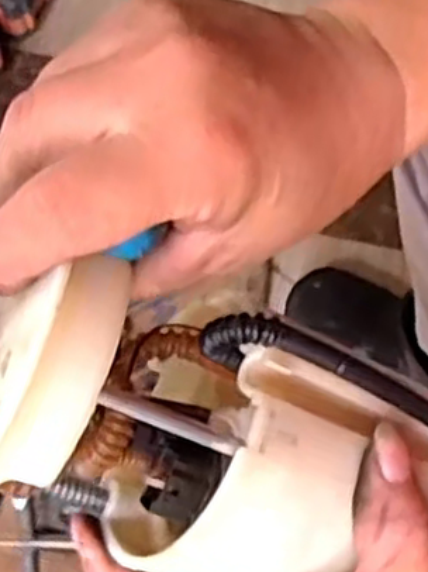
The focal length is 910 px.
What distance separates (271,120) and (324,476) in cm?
11.8

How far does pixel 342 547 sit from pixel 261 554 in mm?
28

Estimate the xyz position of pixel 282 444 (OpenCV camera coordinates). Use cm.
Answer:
(2.1, 4.9, 28.4)

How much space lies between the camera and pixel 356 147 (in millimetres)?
261

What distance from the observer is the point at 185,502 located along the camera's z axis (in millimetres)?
304

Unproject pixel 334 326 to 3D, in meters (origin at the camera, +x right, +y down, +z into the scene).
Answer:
(0.104, 0.034, 0.782)

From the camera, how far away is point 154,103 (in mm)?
232

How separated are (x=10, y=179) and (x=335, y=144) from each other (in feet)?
0.305

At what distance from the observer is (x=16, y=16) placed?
97.4 centimetres

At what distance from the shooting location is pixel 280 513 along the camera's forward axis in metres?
0.289

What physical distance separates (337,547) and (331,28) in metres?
0.166

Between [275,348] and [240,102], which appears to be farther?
[275,348]

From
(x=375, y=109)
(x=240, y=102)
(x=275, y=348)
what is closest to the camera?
(x=240, y=102)

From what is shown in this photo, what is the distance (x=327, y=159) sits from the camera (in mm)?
253

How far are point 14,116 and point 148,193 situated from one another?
5.2 cm

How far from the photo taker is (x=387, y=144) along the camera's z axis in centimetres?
27.1

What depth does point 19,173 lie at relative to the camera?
0.260 m

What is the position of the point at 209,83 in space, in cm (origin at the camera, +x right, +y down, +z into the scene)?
(-0.1, -5.2, 23.3)

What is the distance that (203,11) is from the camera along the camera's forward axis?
0.847ft

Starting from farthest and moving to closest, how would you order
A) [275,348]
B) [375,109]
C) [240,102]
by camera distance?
[275,348]
[375,109]
[240,102]

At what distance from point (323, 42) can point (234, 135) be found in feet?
0.188
